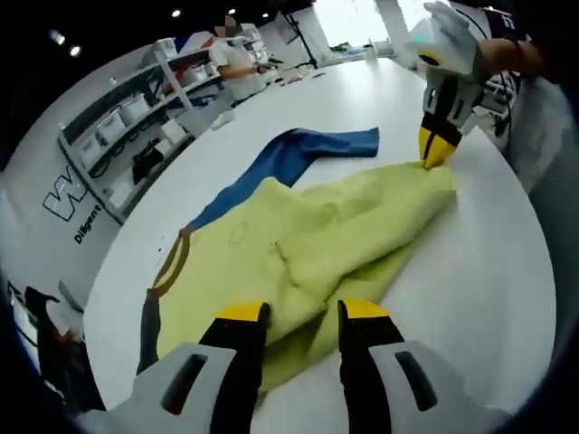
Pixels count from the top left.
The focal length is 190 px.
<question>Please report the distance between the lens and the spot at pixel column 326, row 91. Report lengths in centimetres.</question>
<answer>The camera is separated from the spot at pixel column 326, row 91 by 59 centimetres.</answer>
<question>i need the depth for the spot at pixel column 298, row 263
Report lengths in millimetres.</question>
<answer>Measured from the camera, the spot at pixel column 298, row 263 is 162 millimetres away.</answer>
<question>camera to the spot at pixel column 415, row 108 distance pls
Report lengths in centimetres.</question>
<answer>The spot at pixel column 415, row 108 lies at roughly 30 centimetres from the camera.</answer>
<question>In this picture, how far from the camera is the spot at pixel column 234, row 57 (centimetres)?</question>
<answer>In this image, the depth of the spot at pixel column 234, row 57 is roughly 106 centimetres.</answer>
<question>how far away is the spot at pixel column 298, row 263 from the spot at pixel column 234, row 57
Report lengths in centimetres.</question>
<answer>Measured in 3D, the distance from the spot at pixel column 234, row 57 to the spot at pixel column 298, row 263 is 163 centimetres.</answer>
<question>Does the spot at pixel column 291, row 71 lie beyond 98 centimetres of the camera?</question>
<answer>Yep.</answer>
